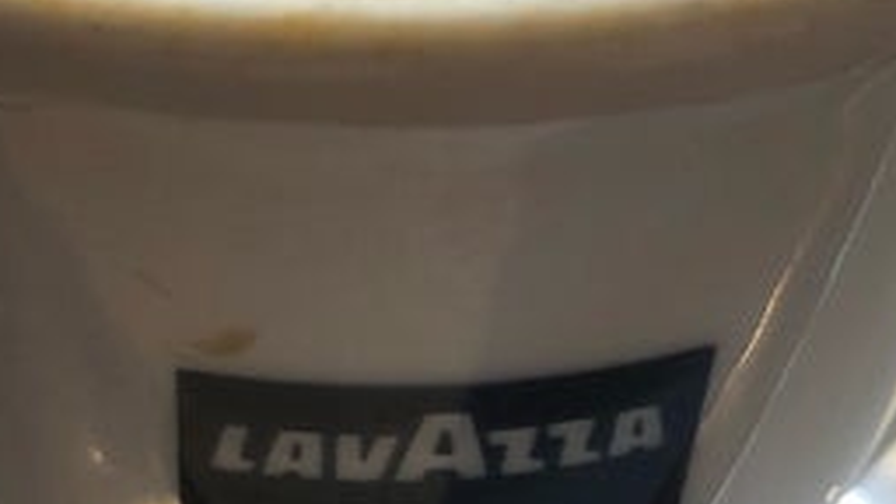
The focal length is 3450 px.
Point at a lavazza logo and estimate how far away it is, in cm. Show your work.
Location: (439, 449)
Edges: (211, 456), (666, 439)
Apparent span = √((666 - 211)² + (456 - 439)²) = 455 px
True span ≈ 1.8 cm
Distance = focal length × true span / apparent span = 3450 × 1.8 / 455 = 13.6 cm
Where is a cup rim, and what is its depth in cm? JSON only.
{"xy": [446, 26], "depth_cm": 12.1}
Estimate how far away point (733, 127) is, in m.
0.13
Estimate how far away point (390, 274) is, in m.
0.13
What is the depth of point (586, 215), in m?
0.13
